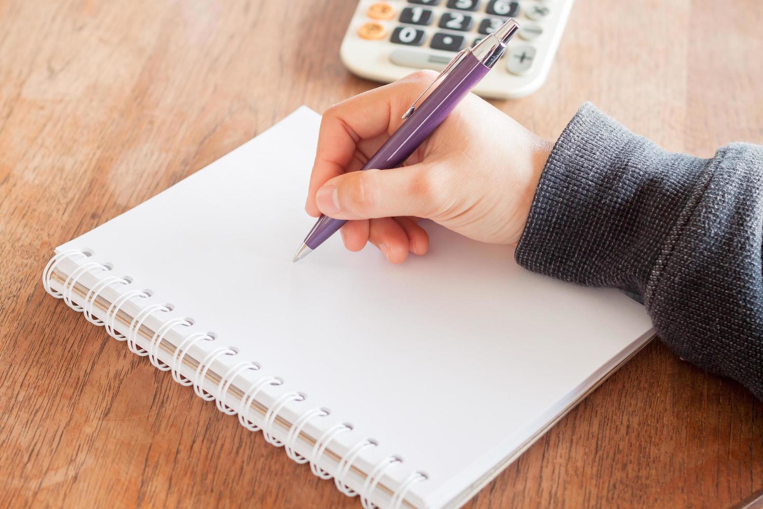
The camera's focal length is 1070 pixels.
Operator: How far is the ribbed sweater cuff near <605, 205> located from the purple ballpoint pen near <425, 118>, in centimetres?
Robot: Roughly 8.0 centimetres
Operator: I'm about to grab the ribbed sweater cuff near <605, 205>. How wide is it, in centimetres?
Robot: Roughly 6.5 centimetres
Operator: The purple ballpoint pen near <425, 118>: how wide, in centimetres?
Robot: Roughly 1.3 centimetres
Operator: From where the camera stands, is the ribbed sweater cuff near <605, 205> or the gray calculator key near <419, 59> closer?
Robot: The ribbed sweater cuff
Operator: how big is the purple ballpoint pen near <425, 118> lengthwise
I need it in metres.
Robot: Roughly 0.131 metres
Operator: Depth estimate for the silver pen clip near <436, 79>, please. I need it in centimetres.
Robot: Roughly 43.9 centimetres
